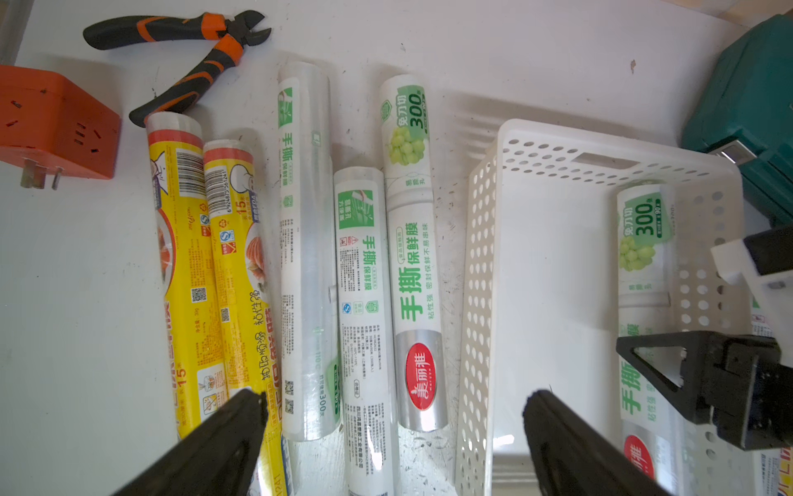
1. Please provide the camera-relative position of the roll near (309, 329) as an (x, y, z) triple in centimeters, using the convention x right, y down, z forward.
(-7.0, 6.4, 22.6)
